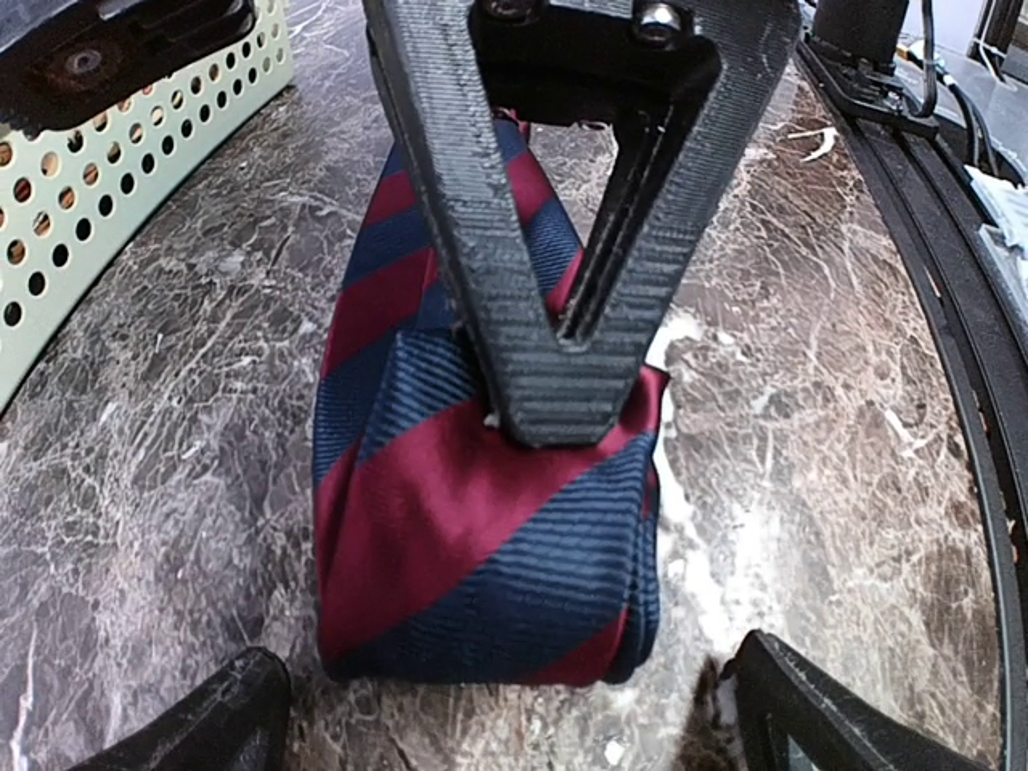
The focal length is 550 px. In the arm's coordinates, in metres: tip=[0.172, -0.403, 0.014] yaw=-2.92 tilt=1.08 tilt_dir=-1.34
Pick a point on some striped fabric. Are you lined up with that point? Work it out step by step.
Striped fabric: at (484, 558)
Where the gripper would land if lowered vertically: (513, 679)
Gap right in the picture ≈ -0.003 m
Gap up in the picture ≈ 0.010 m
Picture right, in the arm's axes = (cos(yaw), sin(yaw)) = (cos(-2.92), sin(-2.92)) = (-0.976, -0.220)
Picture up, in the arm's axes = (-sin(yaw), cos(yaw)) = (0.220, -0.976)
Move = gap right × picture right + gap up × picture up = -0.003 × (-0.976, -0.220) + 0.010 × (0.220, -0.976) = (0.005, -0.009) m
Goal = tip + move = (0.172, -0.403) + (0.005, -0.009) = (0.177, -0.412) m
Length of the move = √(0.005² + (-0.009)²) = 0.010 m
Lined up (within 0.02 m)? 0.010 < 0.02, so yes
